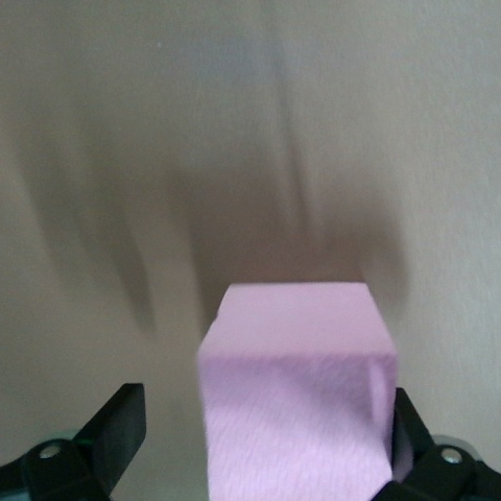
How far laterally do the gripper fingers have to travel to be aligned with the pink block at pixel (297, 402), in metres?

Right by 0.013 m

